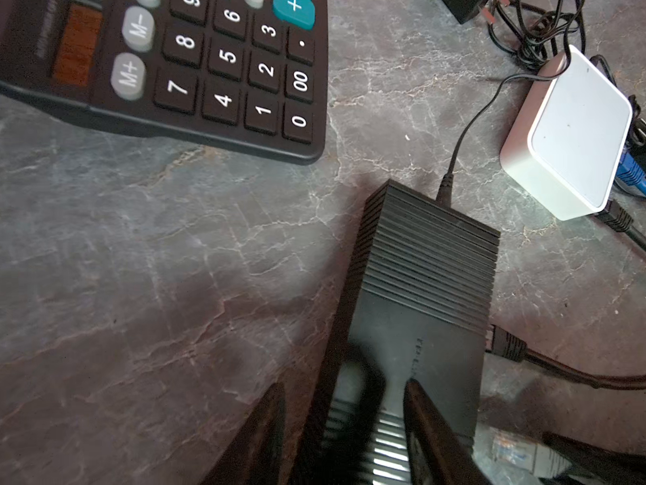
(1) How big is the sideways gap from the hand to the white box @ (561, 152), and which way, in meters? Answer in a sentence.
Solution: To line the gripper up with the white box @ (561, 152), it needs to move 0.142 m to the right.
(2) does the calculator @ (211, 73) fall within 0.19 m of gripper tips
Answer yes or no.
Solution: Yes
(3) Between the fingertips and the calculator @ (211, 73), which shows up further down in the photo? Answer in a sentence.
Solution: In the photo, the fingertips appear further down.
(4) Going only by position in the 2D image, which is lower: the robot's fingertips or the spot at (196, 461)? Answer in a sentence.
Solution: The spot at (196, 461) is lower in the 2D image.
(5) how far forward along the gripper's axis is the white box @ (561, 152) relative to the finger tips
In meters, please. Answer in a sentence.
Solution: To be level with the white box @ (561, 152), the gripper must still advance 0.117 m.
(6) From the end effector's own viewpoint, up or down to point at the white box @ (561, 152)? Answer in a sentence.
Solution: In the camera picture, the vertical way to aim at the white box @ (561, 152) is up.
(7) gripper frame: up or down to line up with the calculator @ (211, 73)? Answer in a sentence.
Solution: To aim directly at the calculator @ (211, 73), the end effector must shift, in its own frame, up.
